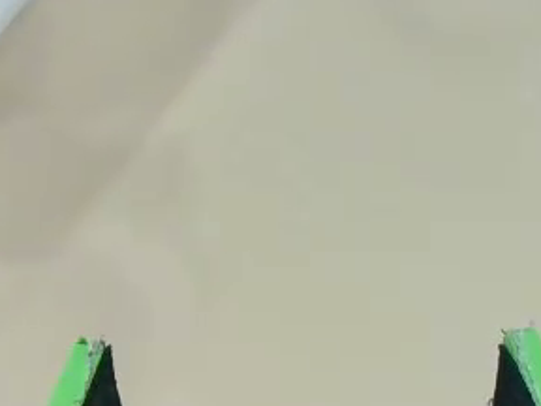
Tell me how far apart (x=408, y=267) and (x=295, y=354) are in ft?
0.28

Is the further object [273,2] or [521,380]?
[273,2]

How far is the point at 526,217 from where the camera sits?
40.4 centimetres

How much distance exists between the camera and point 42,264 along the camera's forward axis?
0.39 metres

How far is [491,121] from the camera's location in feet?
1.32

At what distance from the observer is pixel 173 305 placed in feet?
1.28

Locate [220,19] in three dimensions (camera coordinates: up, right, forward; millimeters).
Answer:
(108, -30, 393)

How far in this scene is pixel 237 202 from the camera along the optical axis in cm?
39.3

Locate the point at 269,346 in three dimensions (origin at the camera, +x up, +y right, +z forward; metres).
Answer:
(-0.084, -0.001, 0.393)

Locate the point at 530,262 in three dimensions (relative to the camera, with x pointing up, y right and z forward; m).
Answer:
(-0.038, 0.162, 0.404)

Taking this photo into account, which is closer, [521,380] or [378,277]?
[521,380]

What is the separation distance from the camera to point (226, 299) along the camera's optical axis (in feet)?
1.28

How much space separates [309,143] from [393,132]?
51mm

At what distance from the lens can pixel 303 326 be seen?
1.295 ft

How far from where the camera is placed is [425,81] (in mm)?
401

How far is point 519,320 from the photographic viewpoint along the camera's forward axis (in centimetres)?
40.4

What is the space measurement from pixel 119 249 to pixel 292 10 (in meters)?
0.17

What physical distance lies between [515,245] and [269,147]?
6.44 inches

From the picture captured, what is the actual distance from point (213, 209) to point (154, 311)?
6.8 cm

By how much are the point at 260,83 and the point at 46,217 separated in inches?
5.83

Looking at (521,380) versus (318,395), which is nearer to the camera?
(521,380)
